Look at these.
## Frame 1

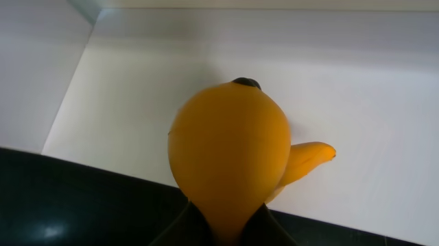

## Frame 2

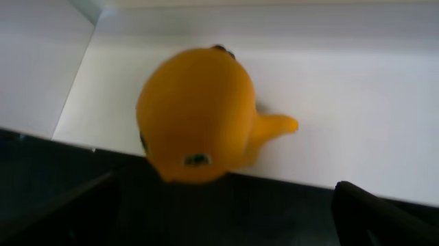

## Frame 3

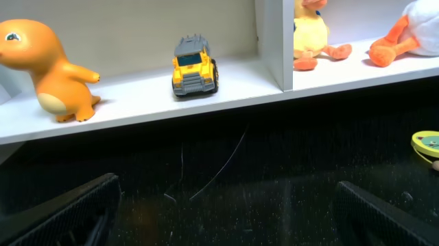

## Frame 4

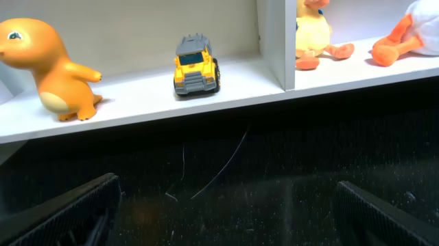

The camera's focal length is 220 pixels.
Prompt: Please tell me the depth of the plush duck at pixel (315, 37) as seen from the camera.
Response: 328 mm

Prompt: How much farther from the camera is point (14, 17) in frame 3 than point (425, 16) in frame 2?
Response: 187 mm

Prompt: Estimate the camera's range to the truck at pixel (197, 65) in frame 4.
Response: 294 mm

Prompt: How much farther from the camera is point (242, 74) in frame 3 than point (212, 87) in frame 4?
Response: 56 mm

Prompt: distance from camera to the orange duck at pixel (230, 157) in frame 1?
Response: 73 mm

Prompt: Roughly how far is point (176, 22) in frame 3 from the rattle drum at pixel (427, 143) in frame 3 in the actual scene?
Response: 421 mm

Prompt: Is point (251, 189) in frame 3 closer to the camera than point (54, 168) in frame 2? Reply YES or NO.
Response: YES

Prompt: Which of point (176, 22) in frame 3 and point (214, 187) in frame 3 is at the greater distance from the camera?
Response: Point (176, 22) in frame 3

